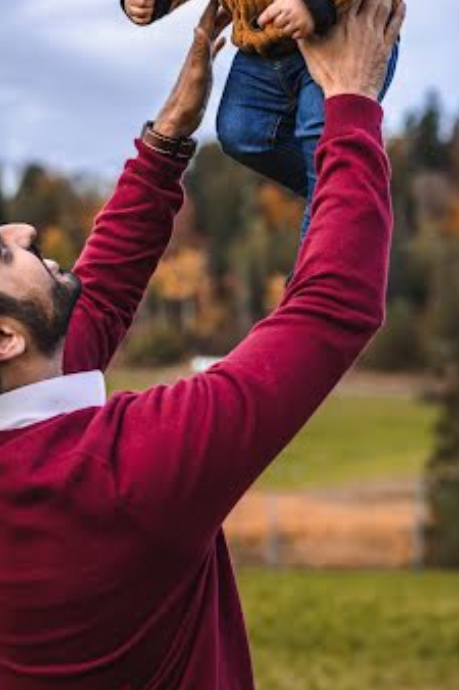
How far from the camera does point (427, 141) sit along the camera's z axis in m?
4.32

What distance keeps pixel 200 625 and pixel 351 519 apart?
33.1m

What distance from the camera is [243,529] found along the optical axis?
117ft

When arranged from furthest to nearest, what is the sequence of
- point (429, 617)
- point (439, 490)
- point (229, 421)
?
1. point (439, 490)
2. point (429, 617)
3. point (229, 421)

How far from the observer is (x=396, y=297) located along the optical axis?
50.9 meters

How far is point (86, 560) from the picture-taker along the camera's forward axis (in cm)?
233

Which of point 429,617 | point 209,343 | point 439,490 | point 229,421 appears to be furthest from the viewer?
point 209,343

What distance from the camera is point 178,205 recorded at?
3109 mm

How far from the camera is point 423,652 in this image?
1210 cm

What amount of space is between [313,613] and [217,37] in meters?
11.6

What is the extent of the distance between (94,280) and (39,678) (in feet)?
3.28

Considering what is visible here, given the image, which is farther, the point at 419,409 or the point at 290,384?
the point at 419,409

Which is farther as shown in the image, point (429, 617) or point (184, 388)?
point (429, 617)

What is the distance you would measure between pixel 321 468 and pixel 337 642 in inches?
1389

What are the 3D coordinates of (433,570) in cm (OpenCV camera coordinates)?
(391, 431, 2483)

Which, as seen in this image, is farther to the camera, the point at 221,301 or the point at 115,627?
the point at 221,301

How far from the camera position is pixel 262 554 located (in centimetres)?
3101

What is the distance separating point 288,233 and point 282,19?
48.4 m

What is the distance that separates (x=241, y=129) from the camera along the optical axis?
2.74 meters

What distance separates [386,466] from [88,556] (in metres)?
44.9

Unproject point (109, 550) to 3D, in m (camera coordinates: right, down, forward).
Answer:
(-0.22, 0.37, 2.31)

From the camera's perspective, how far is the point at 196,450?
222 cm

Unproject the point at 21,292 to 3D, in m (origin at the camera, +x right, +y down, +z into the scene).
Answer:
(-0.40, -0.10, 2.42)
